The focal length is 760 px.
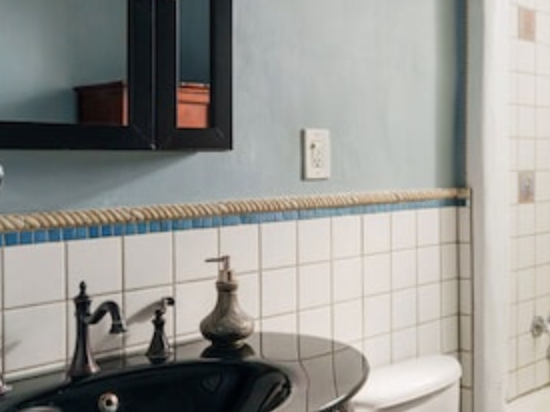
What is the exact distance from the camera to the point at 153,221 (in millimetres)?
1702

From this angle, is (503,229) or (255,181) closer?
(255,181)

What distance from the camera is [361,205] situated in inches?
82.6

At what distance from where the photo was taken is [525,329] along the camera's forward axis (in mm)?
2752

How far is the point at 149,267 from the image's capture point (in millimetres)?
1705

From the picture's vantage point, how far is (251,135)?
1.88 metres

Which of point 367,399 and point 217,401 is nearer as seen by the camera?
point 217,401

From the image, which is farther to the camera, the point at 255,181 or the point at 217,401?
the point at 255,181

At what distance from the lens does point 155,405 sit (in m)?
1.53

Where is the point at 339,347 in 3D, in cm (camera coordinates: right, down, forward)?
(14, 30, 165)

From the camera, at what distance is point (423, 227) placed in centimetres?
229

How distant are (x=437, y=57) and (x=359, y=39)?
0.36 meters

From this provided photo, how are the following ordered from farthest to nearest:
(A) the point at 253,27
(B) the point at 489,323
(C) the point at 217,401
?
(B) the point at 489,323, (A) the point at 253,27, (C) the point at 217,401

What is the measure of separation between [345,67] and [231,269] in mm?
656

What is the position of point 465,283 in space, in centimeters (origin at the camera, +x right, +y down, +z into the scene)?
(61, 25, 239)

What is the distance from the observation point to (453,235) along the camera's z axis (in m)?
2.39

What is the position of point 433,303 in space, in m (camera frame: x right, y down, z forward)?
(0.49, 0.30, 2.33)

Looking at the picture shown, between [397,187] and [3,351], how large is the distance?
113 centimetres

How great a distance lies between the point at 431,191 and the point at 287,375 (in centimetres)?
101

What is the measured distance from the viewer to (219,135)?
1708mm

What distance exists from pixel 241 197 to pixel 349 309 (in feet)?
1.56

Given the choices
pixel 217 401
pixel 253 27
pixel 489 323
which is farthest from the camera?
pixel 489 323

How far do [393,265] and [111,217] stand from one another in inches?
35.2
